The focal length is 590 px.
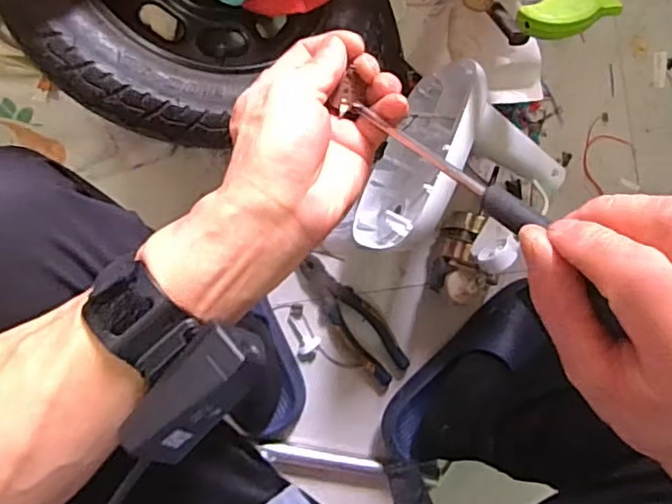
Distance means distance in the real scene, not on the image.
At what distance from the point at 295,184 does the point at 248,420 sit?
50.0cm

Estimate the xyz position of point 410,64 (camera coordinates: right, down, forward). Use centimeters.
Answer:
(9.8, -24.6, 74.1)

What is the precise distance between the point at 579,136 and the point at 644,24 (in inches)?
7.07

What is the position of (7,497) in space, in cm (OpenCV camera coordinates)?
(-14.6, 10.8, 32.1)

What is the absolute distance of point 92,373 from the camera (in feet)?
1.05

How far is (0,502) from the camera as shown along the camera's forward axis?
1.053 ft

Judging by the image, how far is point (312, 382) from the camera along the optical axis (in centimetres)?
79.8

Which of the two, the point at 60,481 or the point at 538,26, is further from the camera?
the point at 538,26

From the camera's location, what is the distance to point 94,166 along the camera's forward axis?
0.75m

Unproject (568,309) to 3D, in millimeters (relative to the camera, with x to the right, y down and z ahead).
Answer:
(89, 21, 222)

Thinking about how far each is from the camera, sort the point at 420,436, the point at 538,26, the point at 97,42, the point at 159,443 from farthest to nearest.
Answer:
the point at 420,436 → the point at 97,42 → the point at 538,26 → the point at 159,443

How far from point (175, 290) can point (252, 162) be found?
74 millimetres

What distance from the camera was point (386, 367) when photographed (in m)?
0.78

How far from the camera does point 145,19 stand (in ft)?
2.06

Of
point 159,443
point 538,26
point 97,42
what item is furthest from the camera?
point 97,42

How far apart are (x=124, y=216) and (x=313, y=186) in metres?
0.14

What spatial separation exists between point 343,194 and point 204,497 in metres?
0.23

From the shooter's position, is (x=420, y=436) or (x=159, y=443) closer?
(x=159, y=443)

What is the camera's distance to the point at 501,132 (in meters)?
0.66

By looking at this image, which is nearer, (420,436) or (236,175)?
(236,175)

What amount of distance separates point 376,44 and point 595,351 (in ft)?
1.88

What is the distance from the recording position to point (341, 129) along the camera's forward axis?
1.187 ft

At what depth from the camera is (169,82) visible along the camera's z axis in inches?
22.50
